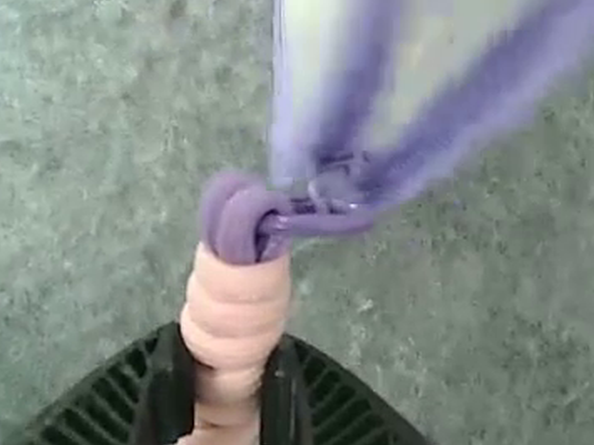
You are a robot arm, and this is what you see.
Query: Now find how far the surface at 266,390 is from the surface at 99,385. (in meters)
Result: About 0.027 m.
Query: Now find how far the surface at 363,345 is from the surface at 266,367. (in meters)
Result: About 0.143 m.
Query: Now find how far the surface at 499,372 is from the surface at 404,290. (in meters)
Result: About 0.043 m.
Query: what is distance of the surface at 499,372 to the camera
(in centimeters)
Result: The camera is 26.3 cm from the surface at 499,372.
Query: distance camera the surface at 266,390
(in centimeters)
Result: The camera is 12.3 cm from the surface at 266,390.
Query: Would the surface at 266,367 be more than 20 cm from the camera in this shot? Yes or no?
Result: no
